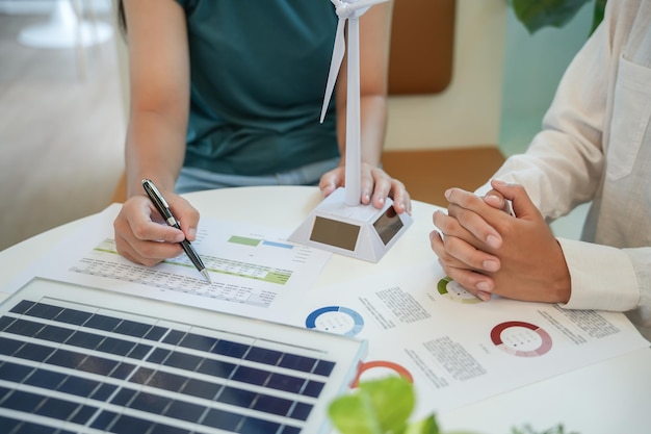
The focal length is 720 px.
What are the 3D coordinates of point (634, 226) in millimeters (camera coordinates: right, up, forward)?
(455, -14, 1061)

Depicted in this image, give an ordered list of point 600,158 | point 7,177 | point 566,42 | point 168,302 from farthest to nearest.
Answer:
point 7,177 → point 566,42 → point 600,158 → point 168,302

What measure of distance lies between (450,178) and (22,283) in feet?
3.67

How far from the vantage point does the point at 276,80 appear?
1361 millimetres

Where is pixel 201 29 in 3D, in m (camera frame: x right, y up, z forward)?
(-0.22, 0.33, 1.27)

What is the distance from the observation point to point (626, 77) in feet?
3.41

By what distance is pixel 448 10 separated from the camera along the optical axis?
1.80 meters

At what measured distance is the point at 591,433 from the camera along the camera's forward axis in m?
0.66

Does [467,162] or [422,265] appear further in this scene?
[467,162]

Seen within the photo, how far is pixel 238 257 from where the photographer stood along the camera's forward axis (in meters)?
0.94

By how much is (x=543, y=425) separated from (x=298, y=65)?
879 mm

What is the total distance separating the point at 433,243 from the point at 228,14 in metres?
0.62

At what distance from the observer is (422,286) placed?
88 cm

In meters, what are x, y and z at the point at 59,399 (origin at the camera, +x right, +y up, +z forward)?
(-0.25, -0.17, 0.67)

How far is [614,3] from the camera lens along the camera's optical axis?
3.54 feet

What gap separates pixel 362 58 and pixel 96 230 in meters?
0.58

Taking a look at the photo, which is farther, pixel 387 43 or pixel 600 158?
pixel 387 43

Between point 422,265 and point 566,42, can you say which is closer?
point 422,265

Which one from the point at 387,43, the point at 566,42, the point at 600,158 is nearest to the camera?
the point at 600,158

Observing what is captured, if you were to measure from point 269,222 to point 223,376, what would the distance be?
15.0 inches

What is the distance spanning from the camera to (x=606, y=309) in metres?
0.84

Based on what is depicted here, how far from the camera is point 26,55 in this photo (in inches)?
155

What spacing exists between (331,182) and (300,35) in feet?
1.24
